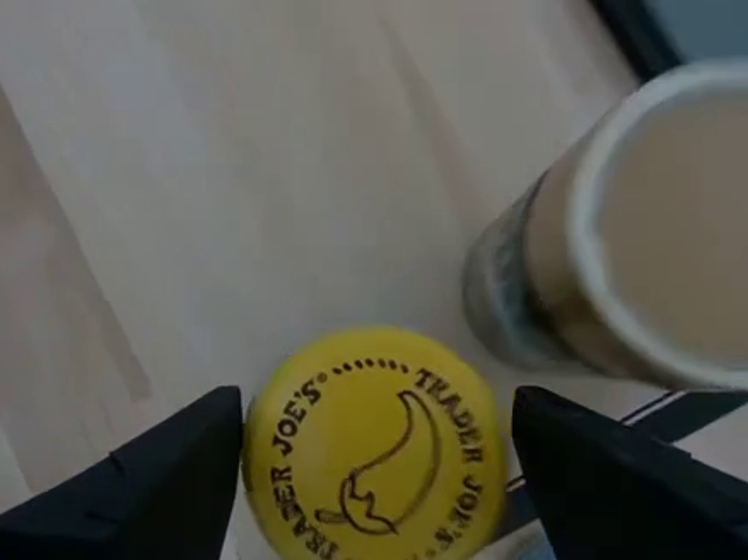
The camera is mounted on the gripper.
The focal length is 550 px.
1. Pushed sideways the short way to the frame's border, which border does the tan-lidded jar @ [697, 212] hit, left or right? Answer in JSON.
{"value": "right"}
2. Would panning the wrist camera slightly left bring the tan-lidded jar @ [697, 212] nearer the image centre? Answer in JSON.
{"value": "no"}
